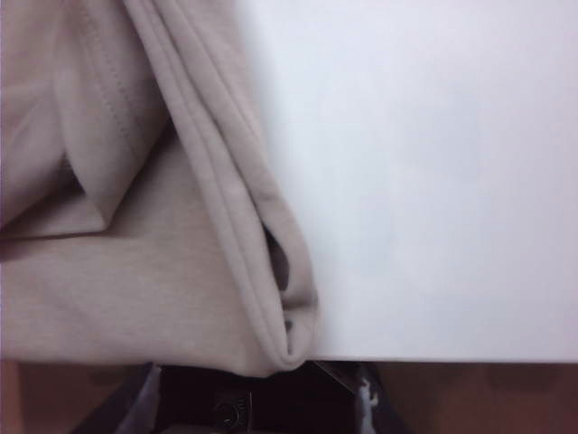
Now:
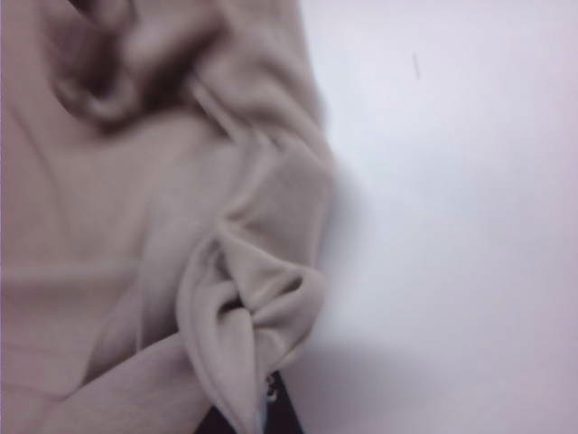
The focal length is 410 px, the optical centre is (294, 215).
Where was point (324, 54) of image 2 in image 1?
out of view
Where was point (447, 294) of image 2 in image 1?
[353, 115]
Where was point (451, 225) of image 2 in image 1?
[357, 44]
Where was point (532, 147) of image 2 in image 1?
out of view
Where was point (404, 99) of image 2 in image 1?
out of view
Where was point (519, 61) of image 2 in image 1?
out of view
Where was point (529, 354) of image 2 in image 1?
[426, 164]
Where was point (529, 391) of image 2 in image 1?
[426, 198]
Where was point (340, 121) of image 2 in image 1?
out of view
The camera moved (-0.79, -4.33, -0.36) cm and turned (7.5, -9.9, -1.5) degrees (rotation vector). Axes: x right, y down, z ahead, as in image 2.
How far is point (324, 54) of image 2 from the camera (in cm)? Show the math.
Same point in image 1: out of view, so can't triangulate
Estimated depth ≈ 17.2 cm
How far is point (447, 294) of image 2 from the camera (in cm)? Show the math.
Same point in image 1: (353, 115)
Lens distortion: small
Without the rotation = (353, 115) rotated by (-7.5, 9.9, 1.5) degrees = (428, 170)
Disparity in y = 170 - 294 = -124 px
Pixels from centre = 170 - 215 = -45 px
Depth = (focal length * move down - pixels from centre * move ahead) / disparity = (410 * (-4.33) - (-45) * (-0.36)) / (-124) = (-1775.3 - 16.2) / (-124) = -1791.5 / (-124) = 14.4 cm
